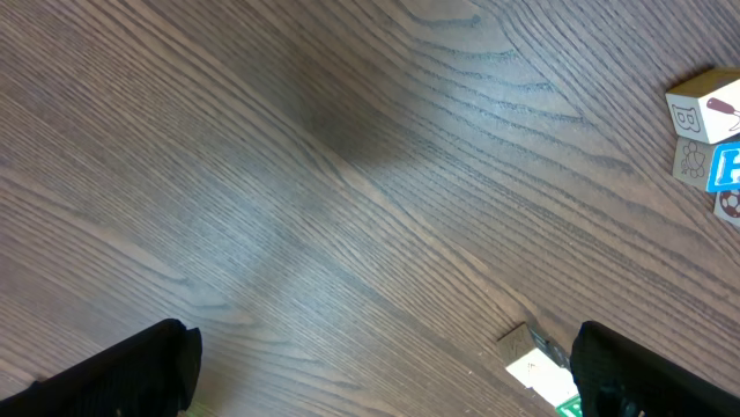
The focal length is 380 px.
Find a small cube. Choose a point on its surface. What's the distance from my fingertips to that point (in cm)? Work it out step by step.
Where the fingertips would meet: at (367, 342), depth ≈ 9.5 cm
Small cube: at (705, 99), depth ≈ 20.6 cm
Forward = object depth − fingertip depth = 20.6 − 9.5 = 11.1 cm
Right of the fingertips ≈ 18.6 cm
Down from the fingertips ≈ -9.5 cm
Straight-line distance = √(forward² + right² + down²) = √(11.1² + 18.6² + (-9.5)²) = 23.7 cm
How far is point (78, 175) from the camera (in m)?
0.274
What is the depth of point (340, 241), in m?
0.285
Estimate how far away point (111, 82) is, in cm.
24.7
